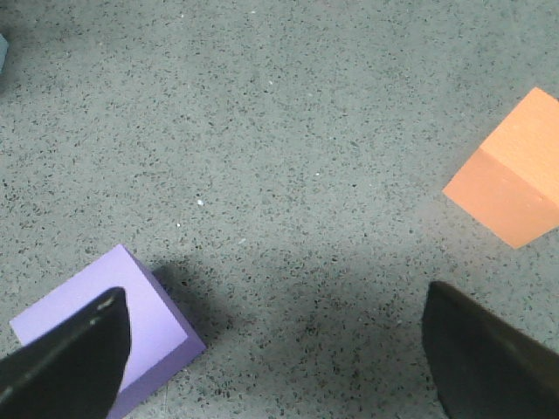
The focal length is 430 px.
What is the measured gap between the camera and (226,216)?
0.289m

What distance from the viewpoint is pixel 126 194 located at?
0.294 metres

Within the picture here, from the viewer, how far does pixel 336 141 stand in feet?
1.027

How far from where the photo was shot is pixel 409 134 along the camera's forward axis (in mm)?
316

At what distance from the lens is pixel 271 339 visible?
259mm

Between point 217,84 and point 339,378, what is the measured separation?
0.224 metres

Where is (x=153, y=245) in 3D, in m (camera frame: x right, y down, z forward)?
(-0.080, 0.030, 0.280)

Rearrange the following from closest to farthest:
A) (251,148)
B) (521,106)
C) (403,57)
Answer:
(521,106), (251,148), (403,57)

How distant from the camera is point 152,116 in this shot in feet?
1.045

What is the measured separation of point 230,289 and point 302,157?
0.106m

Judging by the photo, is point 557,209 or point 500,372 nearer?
point 500,372

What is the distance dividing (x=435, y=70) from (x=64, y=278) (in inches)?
12.06

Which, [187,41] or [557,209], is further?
[187,41]

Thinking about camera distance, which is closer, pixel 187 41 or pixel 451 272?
pixel 451 272

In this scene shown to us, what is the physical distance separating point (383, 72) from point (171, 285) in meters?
0.224

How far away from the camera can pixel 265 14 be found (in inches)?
14.17

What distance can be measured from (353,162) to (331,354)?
13.0 centimetres

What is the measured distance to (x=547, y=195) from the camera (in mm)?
231

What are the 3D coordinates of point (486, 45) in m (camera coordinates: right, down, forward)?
(0.170, -0.124, 0.351)

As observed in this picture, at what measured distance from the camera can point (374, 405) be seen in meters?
0.246

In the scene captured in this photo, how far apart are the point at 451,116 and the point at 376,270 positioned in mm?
135

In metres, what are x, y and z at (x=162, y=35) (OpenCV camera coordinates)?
(-0.092, -0.132, 0.349)

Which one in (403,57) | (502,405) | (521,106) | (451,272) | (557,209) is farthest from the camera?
(403,57)
